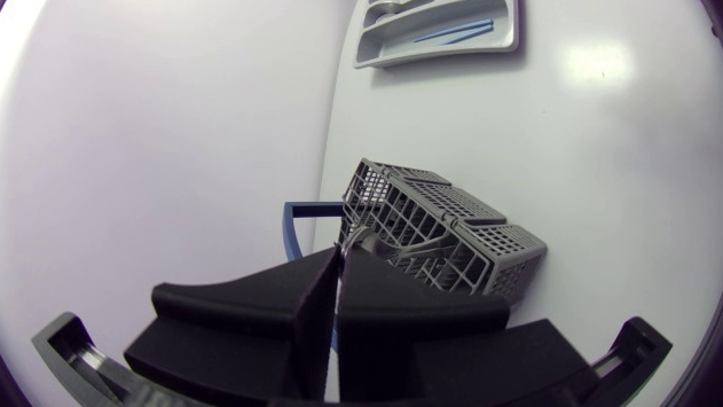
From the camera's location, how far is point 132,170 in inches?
19.38

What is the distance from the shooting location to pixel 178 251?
23.69 inches

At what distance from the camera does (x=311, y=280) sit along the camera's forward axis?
0.065 meters

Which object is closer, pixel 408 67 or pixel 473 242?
pixel 473 242

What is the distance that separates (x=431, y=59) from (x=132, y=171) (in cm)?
76.2

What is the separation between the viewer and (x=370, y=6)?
1.435ft

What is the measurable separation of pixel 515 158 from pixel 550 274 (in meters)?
0.134

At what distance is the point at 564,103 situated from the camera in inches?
7.65

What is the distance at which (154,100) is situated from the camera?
485 millimetres

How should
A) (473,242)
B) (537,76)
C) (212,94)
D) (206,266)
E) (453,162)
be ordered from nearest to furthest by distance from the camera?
(473,242)
(537,76)
(453,162)
(212,94)
(206,266)

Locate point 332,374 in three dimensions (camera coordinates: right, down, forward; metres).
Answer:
(-0.076, 0.491, 0.625)

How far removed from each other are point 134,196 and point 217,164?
0.271 m

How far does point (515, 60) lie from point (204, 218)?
765mm

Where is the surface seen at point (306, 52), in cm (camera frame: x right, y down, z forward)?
(-16.1, -44.4, 66.0)

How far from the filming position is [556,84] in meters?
0.199

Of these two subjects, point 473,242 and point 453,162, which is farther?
point 453,162

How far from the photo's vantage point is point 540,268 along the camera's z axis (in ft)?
0.725

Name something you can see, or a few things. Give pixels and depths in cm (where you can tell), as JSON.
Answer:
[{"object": "grey mesh cutlery basket", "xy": [438, 236]}, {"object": "organizer", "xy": [438, 30], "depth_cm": 34.7}]
